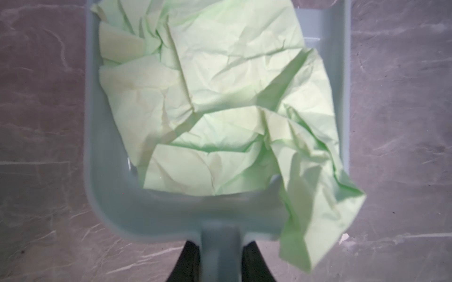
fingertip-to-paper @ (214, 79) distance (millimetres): 80
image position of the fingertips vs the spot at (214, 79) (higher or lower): lower
